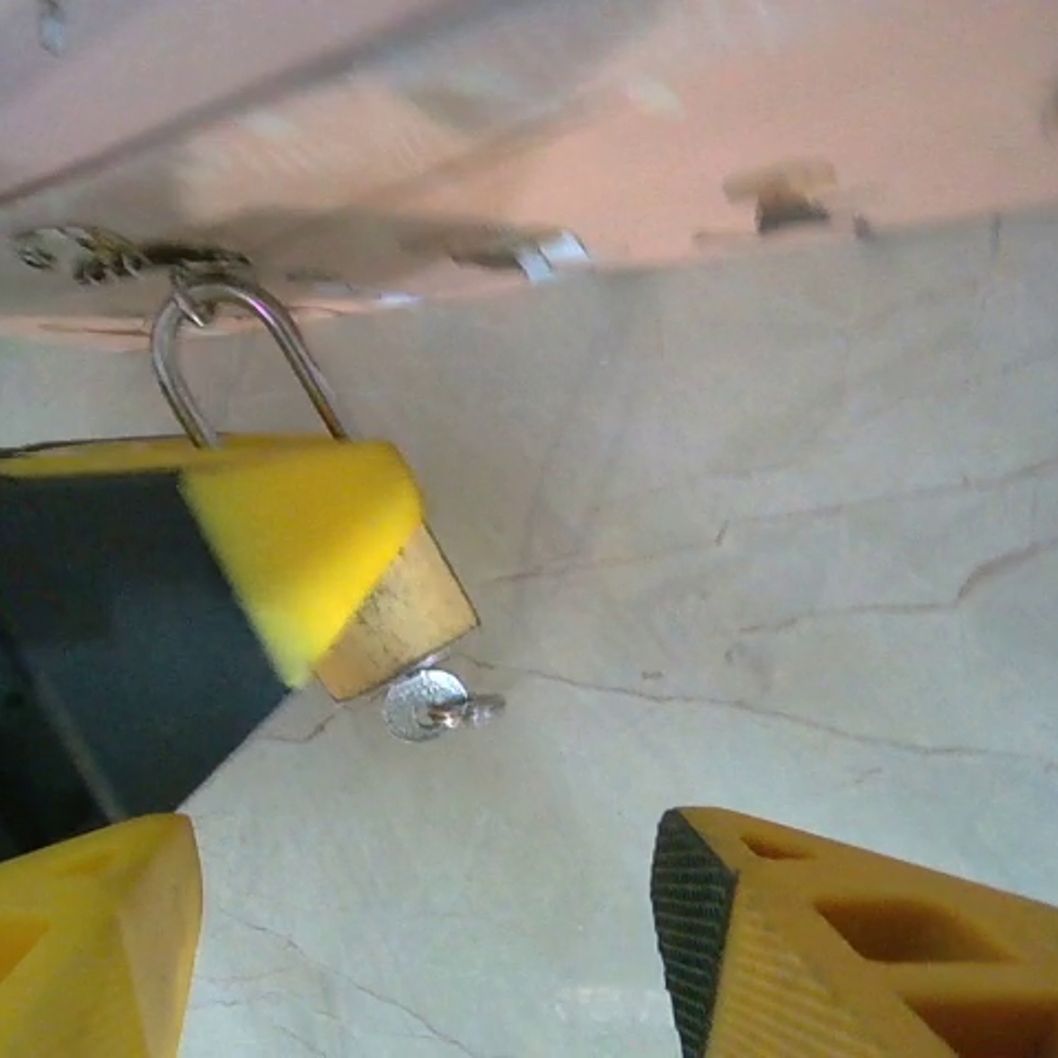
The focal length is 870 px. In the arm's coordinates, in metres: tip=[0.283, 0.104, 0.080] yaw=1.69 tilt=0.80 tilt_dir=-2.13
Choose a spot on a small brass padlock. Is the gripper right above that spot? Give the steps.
Small brass padlock: pixel (406, 600)
Going straight down, the gripper lands at: (684, 737)
Error right in the image ≈ -0.035 m
Error up in the image ≈ 0.024 m
Image right, in the arm's axes = (cos(yaw), sin(yaw)) = (cos(1.69), sin(1.69)) = (-0.119, 0.993)
Image up, in the arm's axes = (-sin(yaw), cos(yaw)) = (-0.993, -0.119)
Move = error right × image right + error up × image up = -0.035 × (-0.119, 0.993) + 0.024 × (-0.993, -0.119) = (-0.020, -0.038) m
New position = tip + move = (0.283, 0.104) + (-0.020, -0.038) = (0.263, 0.066) m
Length of the move = √((-0.020)² + (-0.038)²) = 0.043 m
Lined up (within 0.02 m)? 0.043 ≥ 0.02, so no
